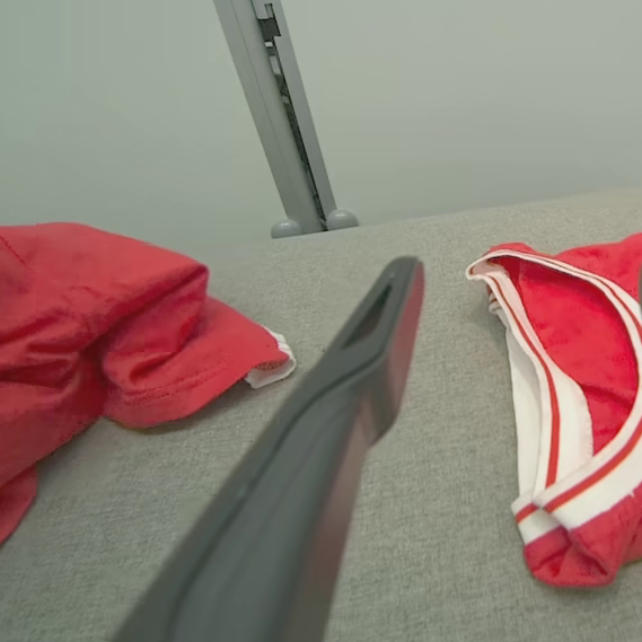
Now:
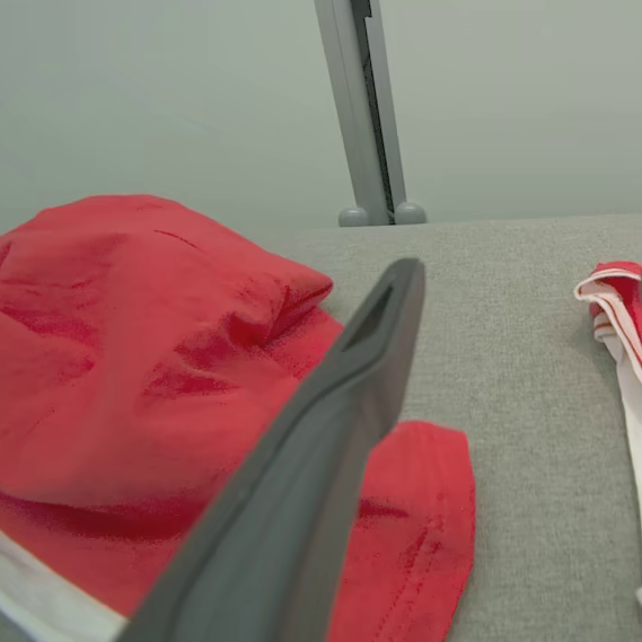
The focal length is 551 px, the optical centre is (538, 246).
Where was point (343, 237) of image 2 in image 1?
[267, 248]
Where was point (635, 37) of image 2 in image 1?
[535, 35]
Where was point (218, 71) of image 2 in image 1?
[132, 100]
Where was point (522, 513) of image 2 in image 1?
[423, 460]
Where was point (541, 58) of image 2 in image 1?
[448, 61]
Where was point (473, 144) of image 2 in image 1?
[394, 149]
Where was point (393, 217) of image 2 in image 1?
[325, 225]
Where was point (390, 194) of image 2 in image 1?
[320, 204]
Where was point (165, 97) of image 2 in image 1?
[81, 130]
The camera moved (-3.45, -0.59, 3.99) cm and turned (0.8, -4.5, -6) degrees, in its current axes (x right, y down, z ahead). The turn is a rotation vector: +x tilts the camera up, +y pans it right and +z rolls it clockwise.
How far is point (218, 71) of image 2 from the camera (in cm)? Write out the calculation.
In image 1: (132, 100)
Lens distortion: too large to triangulate
Depth ≈ 59.5 cm
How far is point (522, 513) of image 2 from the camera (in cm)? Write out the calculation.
In image 1: (423, 460)
Lens distortion: small
With the camera's turn undone = (423, 460) rotated by (-0.8, 4.5, 6) degrees = (445, 455)
Shift in x = 445 - 522 = -77 px
Pixels from centre = 445 - 538 = -93 px
Depth = (focal length · move right - pixels from centre · move ahead) / shift = (551 · (-3.45) - (-93) · 3.99) / (-77) = (-1900.95 - (-371.07)) / (-77) = -1529.88 / (-77) = 19.9 cm
